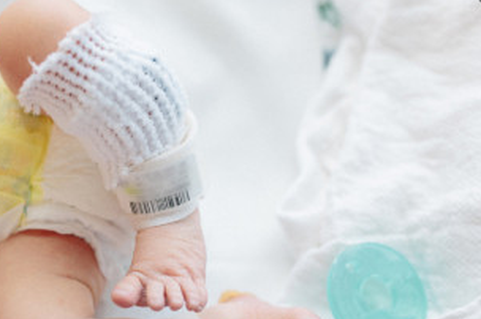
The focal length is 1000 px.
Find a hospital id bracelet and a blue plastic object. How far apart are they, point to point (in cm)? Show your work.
Hospital id bracelet: pixel (163, 185), depth ~ 45.3 cm
Blue plastic object: pixel (375, 296), depth ~ 47.5 cm
Offset across the image ~ 11.4 cm
Depth offset = 47.5 - 45.3 = 2.2 cm
Total distance = sqrt(offset across the image**2 + depth offset**2) = sqrt(11.4**2 + 2.2**2) = 11.6 cm
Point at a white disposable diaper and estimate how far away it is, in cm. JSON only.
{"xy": [22, 182], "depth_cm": 48.7}
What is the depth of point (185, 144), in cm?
45.2
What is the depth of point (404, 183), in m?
0.504
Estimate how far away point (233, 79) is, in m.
0.576
